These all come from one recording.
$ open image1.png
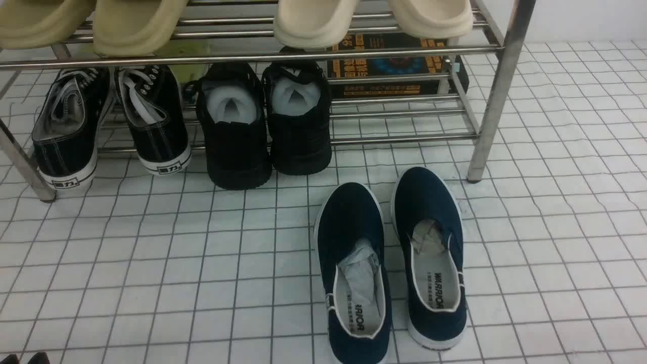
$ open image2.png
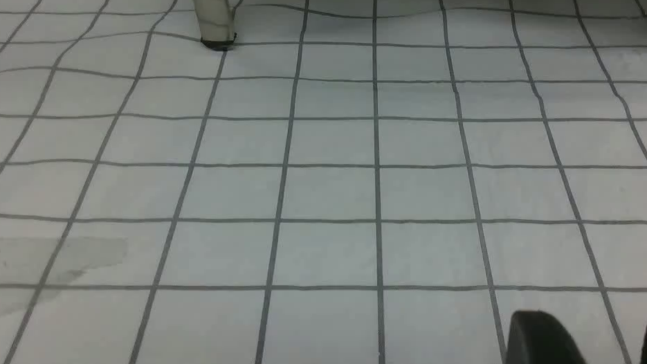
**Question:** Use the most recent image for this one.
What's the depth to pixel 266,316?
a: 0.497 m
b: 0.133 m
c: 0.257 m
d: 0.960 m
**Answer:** c: 0.257 m

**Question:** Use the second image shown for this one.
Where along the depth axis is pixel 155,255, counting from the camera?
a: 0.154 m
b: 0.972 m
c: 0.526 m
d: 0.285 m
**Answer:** d: 0.285 m

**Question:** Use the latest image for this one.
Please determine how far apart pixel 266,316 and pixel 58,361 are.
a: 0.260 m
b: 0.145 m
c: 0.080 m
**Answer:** c: 0.080 m

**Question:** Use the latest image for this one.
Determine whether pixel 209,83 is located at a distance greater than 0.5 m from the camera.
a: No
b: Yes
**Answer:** a: No

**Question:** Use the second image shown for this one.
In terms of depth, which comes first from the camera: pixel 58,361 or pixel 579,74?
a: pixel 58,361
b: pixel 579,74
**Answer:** a: pixel 58,361

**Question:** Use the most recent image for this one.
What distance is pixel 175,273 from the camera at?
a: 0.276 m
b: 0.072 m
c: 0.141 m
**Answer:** a: 0.276 m

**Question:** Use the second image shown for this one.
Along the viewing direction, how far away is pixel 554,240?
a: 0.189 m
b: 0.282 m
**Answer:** b: 0.282 m

